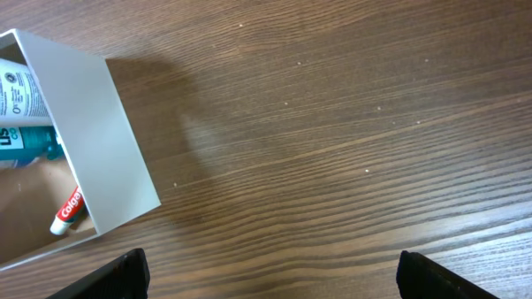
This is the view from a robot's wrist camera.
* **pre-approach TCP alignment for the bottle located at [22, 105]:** 0.21 m left / 0.01 m up
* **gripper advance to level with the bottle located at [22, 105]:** 0.16 m
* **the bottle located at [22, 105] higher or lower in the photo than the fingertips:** higher
